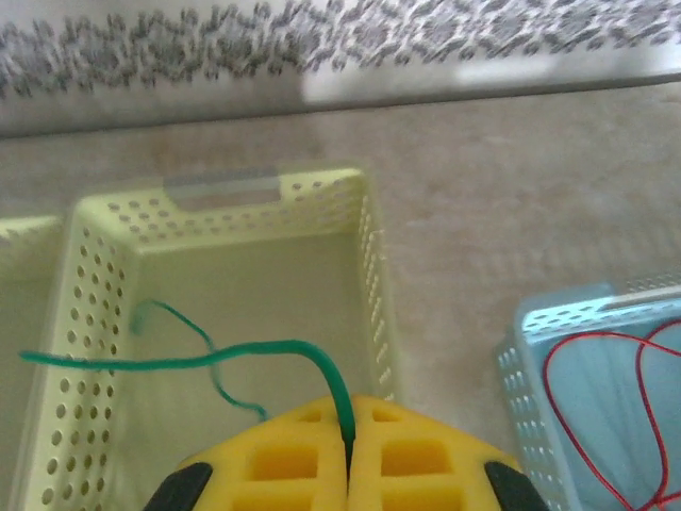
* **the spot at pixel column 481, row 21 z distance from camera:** 36 centimetres.
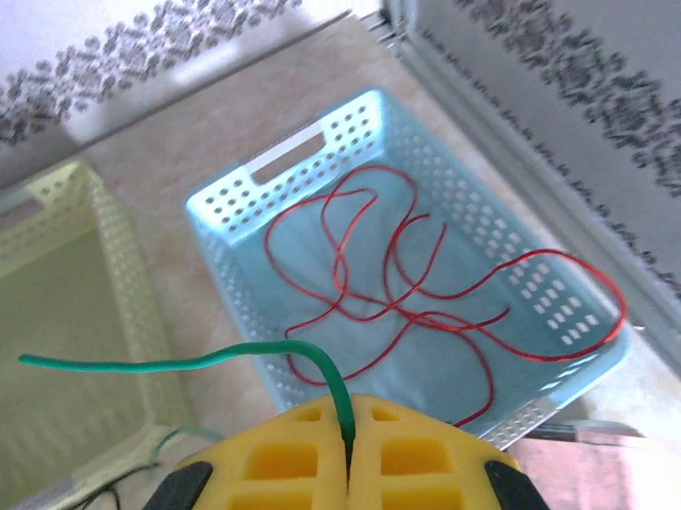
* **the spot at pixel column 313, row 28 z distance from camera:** 56 centimetres.
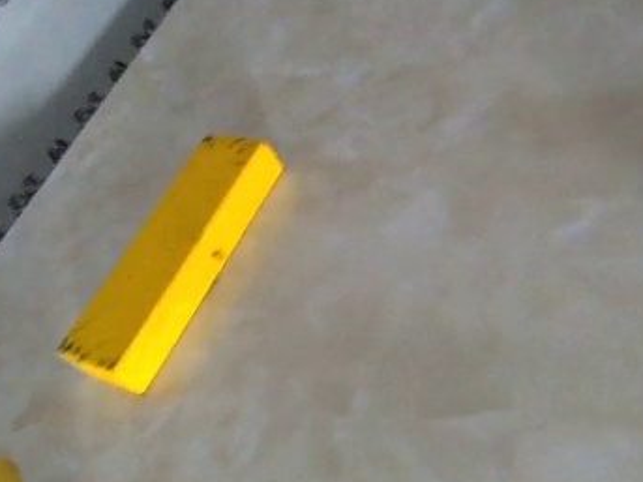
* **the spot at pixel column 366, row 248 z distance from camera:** 23 centimetres.
